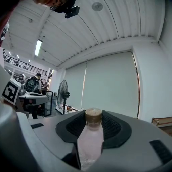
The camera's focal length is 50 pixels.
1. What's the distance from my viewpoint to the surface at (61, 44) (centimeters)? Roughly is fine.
Approx. 182 cm.
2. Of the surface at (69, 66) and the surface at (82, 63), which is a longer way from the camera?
The surface at (69, 66).
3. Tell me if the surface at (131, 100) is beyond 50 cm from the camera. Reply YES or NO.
YES.
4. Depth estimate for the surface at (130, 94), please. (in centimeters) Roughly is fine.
Approx. 96 cm.
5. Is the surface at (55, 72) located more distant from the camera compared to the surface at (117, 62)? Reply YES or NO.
YES.
